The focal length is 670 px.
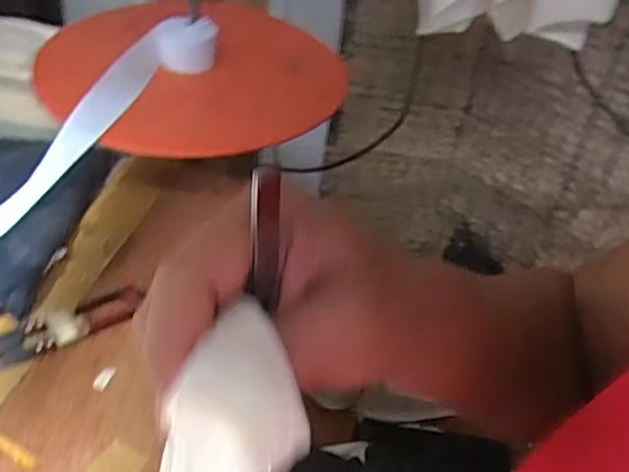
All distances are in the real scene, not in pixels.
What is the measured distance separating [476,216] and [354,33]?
1.242ft

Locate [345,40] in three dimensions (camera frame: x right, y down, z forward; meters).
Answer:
(0.047, -0.295, 1.022)

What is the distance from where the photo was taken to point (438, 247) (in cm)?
123.0

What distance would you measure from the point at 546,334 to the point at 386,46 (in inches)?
30.71

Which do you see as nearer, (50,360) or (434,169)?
(50,360)

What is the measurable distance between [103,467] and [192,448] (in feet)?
0.75

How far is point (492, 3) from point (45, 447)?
496 mm

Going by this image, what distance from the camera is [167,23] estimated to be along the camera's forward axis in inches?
20.12

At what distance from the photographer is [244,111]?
560mm

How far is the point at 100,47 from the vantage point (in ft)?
2.05

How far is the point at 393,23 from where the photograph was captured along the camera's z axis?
1.06m

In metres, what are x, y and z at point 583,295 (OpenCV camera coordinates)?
(0.154, 0.034, 0.391)

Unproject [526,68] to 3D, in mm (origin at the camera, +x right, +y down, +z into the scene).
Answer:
(307, -243, 987)

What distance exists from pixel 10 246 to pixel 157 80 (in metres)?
0.17

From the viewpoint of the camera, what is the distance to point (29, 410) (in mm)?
396

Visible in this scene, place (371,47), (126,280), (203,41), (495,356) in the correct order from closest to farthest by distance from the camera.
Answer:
(495,356) → (126,280) → (203,41) → (371,47)

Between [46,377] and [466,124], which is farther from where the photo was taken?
[466,124]

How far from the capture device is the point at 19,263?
1.474 feet

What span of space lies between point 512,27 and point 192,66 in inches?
11.17

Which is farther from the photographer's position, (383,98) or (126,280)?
(383,98)

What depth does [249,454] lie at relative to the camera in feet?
0.61

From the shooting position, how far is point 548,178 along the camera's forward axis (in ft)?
3.37

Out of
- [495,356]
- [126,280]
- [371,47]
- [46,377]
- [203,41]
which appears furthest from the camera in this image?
[371,47]
